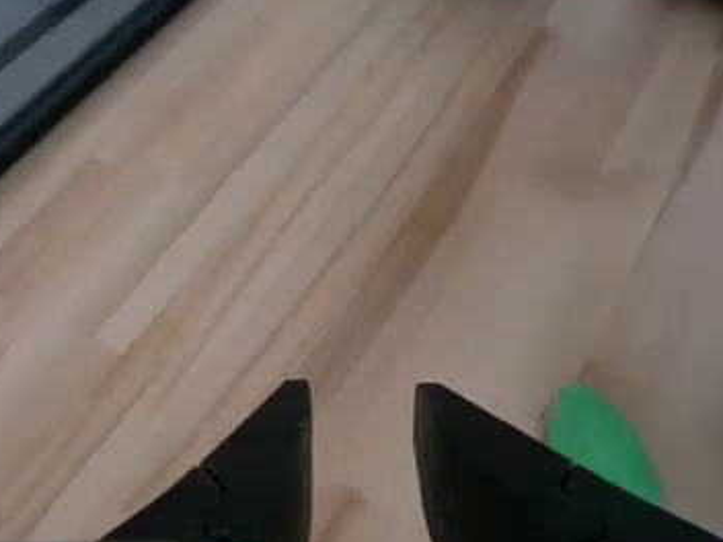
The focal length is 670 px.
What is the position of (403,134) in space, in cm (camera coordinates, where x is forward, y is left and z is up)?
(47.8, -2.8, 9.6)

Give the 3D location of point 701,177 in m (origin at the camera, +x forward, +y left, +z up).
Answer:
(0.478, -0.230, 0.063)

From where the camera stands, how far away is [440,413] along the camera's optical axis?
94 millimetres

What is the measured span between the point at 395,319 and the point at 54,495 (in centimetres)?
21.3

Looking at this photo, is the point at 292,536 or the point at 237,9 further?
the point at 237,9

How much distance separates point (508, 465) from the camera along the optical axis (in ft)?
0.248

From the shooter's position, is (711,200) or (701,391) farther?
(711,200)

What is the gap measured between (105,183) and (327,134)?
156 mm

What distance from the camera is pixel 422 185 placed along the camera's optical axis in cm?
45.5

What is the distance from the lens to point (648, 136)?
19.47 inches

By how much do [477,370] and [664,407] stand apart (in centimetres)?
10.6

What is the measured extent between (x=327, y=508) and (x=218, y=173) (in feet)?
0.760

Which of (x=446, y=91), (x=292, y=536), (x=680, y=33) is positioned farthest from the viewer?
(x=680, y=33)

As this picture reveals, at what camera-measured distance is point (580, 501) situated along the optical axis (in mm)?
67

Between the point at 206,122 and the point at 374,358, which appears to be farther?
the point at 206,122

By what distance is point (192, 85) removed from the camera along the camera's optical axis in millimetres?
488

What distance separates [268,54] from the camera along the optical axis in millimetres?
510

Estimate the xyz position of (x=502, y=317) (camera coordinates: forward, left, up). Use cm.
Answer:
(40.7, -8.3, -2.8)

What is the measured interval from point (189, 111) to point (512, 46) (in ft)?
0.833

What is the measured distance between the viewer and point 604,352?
0.401m

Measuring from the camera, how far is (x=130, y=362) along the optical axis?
0.372m

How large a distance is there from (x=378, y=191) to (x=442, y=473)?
36.8 centimetres

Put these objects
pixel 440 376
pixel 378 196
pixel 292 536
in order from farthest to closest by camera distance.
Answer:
pixel 378 196, pixel 440 376, pixel 292 536
